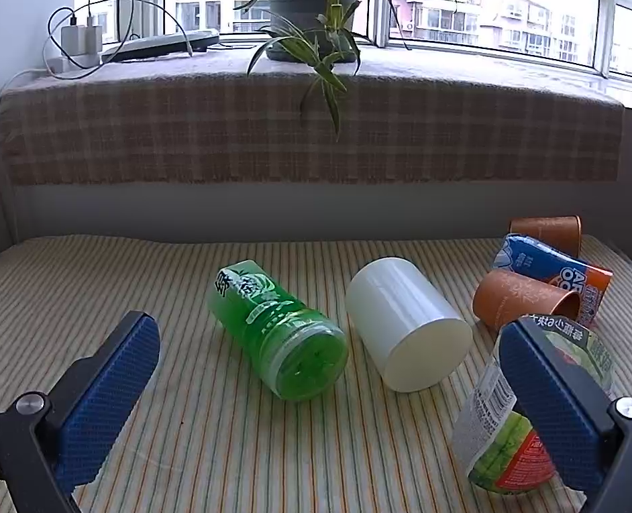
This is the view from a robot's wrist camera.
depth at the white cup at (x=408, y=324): 27.5 cm
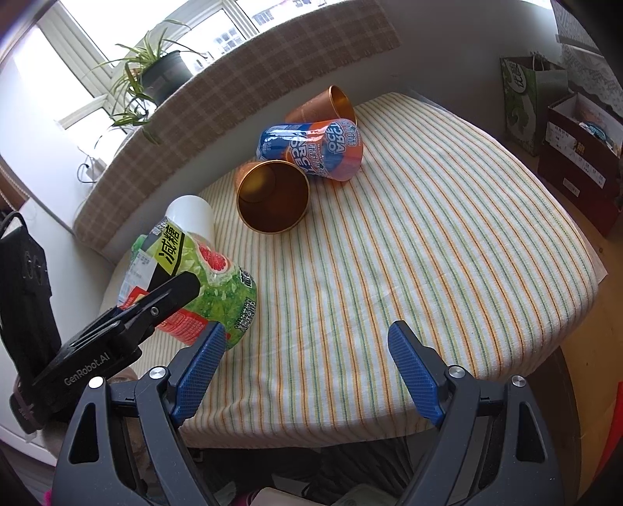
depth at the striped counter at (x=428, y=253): 15.7 cm
